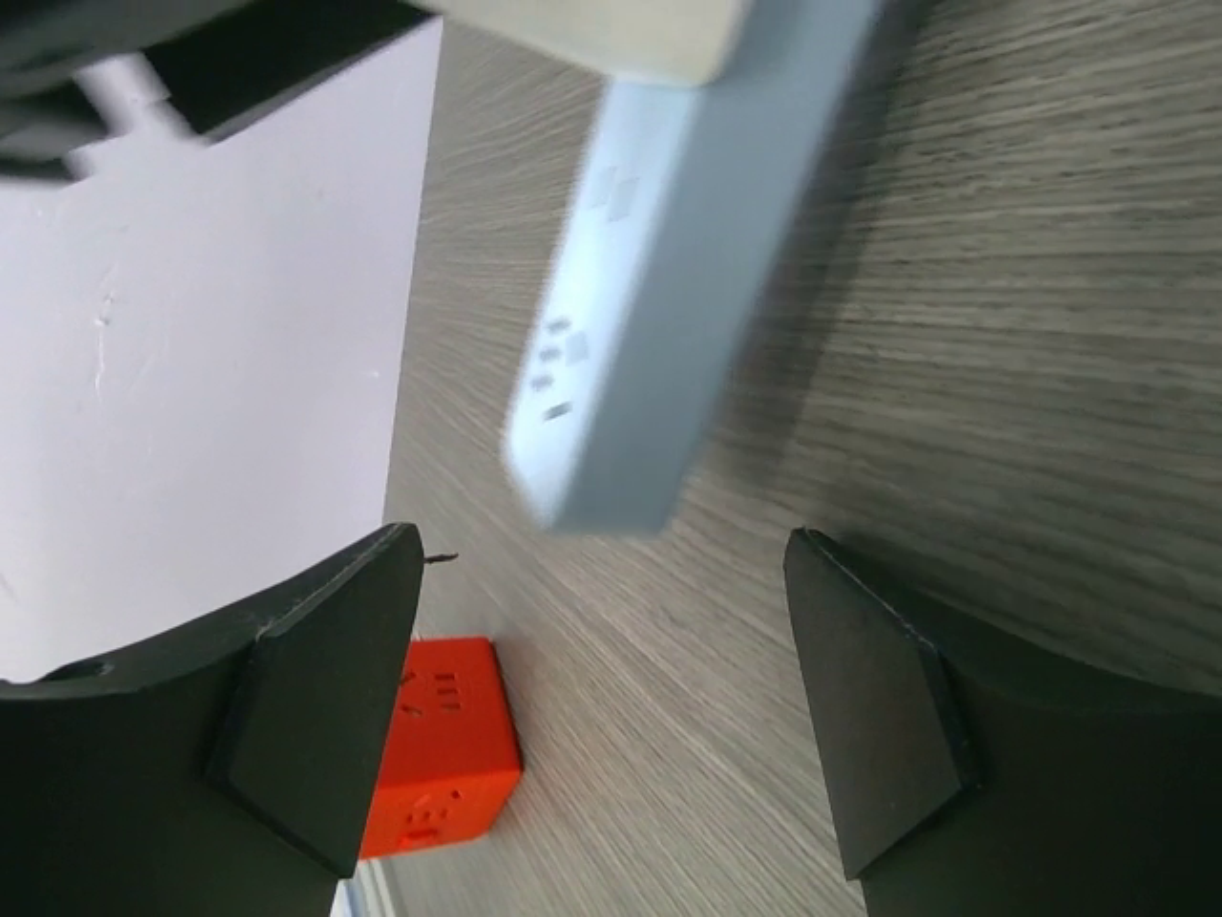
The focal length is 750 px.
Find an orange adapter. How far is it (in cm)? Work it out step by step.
Pixel: (451, 763)
Edge pixels: (432, 847), (481, 639)
Size in pixels = sqrt((481 - 432)**2 + (847 - 639)**2) = 214 px
Actual size ~ 7.8 cm
Distance from the camera = focal length * actual size / size in pixels = 750 * 7.8 / 214 = 27.3 cm
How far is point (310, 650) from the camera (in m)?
0.096
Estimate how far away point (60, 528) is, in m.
0.466
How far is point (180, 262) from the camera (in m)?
0.457
